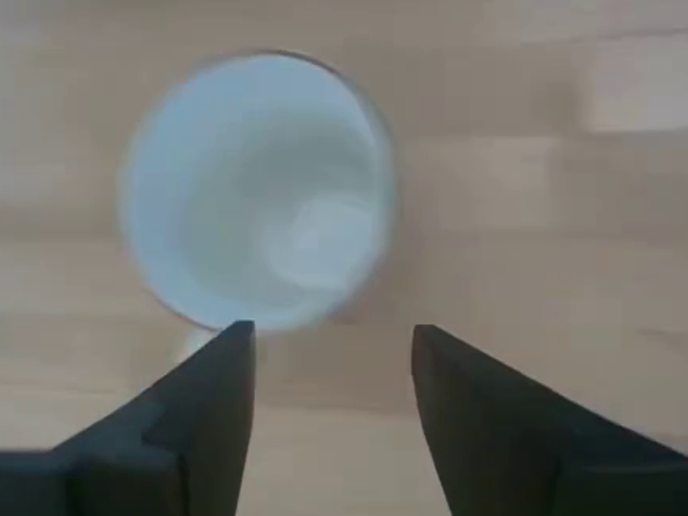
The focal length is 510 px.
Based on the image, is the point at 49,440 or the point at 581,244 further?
the point at 49,440

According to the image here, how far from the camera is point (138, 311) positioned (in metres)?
0.288

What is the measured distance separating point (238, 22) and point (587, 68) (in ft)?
0.611

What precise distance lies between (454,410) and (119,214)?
0.264 metres

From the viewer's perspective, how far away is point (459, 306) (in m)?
0.266

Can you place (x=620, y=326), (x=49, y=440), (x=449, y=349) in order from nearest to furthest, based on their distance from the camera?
(x=449, y=349) < (x=620, y=326) < (x=49, y=440)

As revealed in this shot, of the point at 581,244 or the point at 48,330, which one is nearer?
the point at 581,244

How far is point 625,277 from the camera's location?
25.6 centimetres

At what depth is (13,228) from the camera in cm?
30.2

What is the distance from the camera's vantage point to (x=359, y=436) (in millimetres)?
269

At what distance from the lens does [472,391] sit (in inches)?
3.02

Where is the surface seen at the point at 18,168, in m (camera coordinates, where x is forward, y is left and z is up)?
(0.304, 0.207, 0.057)

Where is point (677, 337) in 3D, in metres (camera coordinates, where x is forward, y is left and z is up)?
(0.253, -0.154, -0.037)

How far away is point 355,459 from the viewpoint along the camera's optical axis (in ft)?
0.882

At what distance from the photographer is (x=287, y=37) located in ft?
0.929

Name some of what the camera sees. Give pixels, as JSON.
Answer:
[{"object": "red mug", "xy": [263, 193]}]

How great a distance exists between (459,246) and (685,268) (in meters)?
0.102

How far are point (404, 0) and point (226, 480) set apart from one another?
0.271 metres
